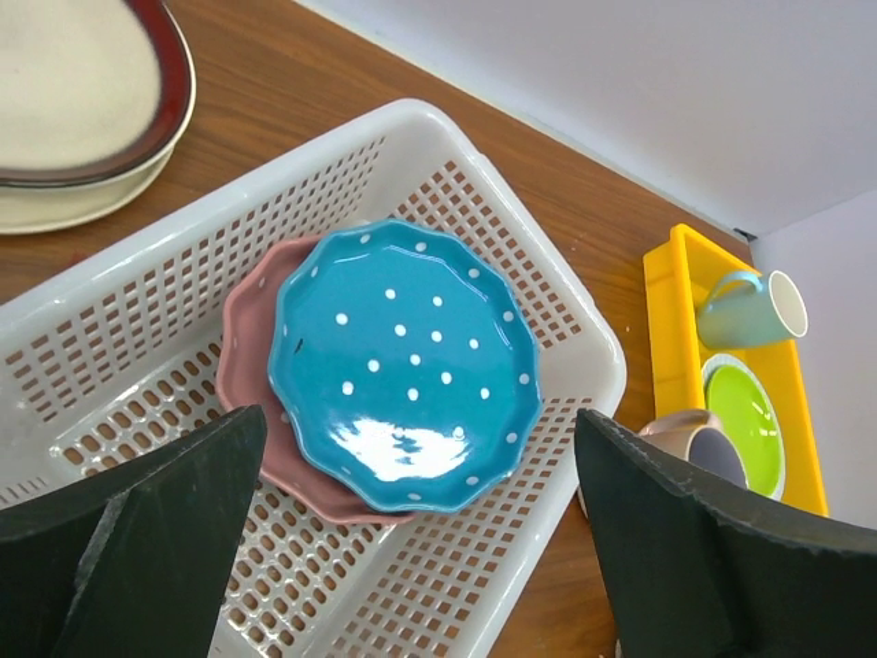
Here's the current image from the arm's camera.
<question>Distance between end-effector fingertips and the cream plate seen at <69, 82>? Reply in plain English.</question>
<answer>13.1 in away.</answer>
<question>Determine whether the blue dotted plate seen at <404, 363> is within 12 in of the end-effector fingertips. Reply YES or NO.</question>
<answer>YES</answer>
